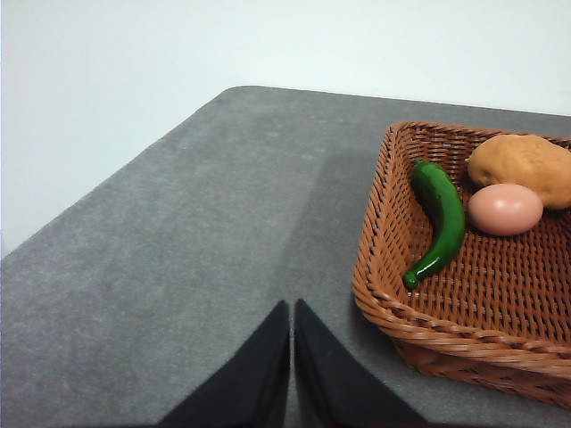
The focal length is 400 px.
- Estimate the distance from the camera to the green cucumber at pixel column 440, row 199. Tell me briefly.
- It's about 34.1 cm away.
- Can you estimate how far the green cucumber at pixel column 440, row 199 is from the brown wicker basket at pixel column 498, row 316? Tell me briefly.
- Roughly 10.7 cm in a straight line.
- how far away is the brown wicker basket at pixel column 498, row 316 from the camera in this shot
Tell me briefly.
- Looks like 27.1 cm.
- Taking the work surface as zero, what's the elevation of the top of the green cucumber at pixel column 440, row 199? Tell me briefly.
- It reaches 4.1 cm.
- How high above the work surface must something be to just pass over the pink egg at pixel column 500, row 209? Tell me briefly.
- It reaches 4.7 cm.
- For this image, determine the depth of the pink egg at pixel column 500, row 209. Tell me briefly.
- It's roughly 32.5 cm from the lens.
